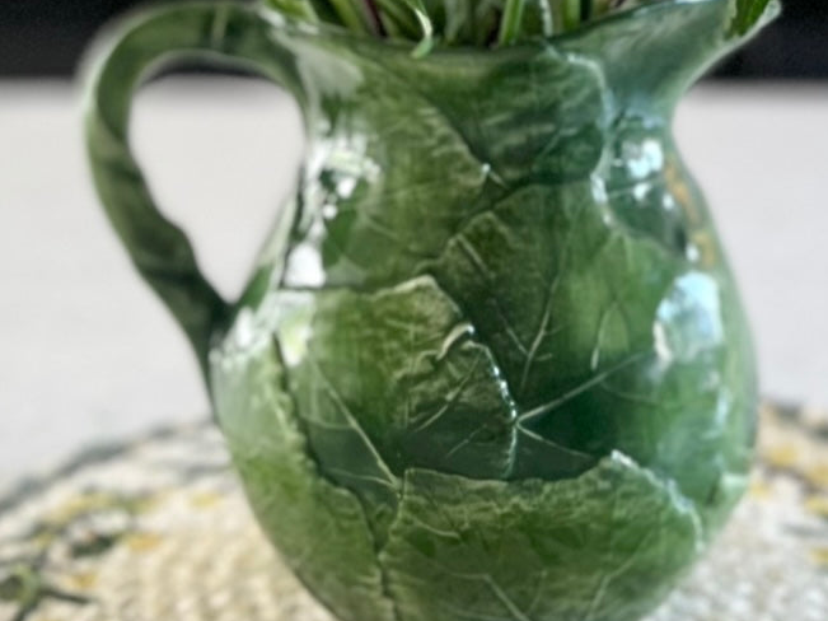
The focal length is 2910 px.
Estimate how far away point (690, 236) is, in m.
0.98
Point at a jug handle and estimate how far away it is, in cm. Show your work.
Position in the image: (117, 159)
Edge pixels: (186, 1), (199, 358)
Span in the image = sqrt((199 - 186)^2 + (358 - 1)^2) = 357 px
Physical span: about 12.3 cm
Depth = focal length * physical span / span in the image = 2910 * 12.3 / 357 = 100.3 cm
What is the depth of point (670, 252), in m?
0.96
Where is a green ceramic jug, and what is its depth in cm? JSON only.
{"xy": [467, 320], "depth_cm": 92.8}
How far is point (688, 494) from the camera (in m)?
0.95
